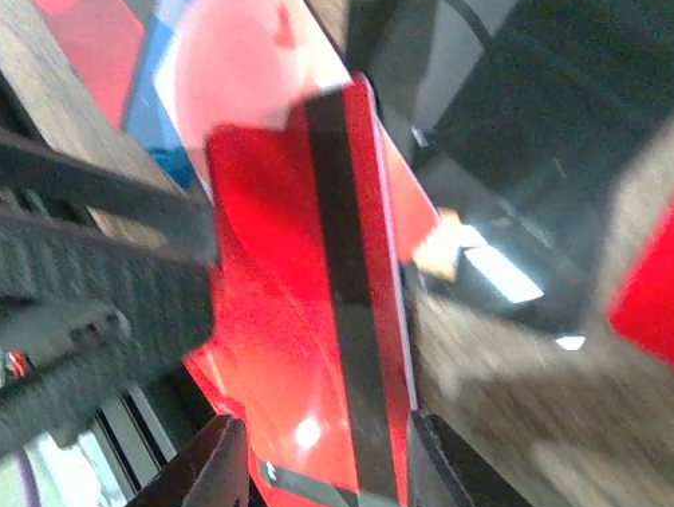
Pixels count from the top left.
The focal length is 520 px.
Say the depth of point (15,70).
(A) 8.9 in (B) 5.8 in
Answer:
(A) 8.9 in
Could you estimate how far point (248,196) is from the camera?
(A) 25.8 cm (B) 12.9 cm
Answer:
(B) 12.9 cm
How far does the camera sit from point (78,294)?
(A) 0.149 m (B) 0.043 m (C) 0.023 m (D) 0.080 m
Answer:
(D) 0.080 m
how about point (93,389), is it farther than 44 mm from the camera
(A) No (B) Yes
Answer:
(B) Yes
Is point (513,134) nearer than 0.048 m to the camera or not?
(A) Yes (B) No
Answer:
(B) No
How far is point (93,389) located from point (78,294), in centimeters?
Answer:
1.7 cm
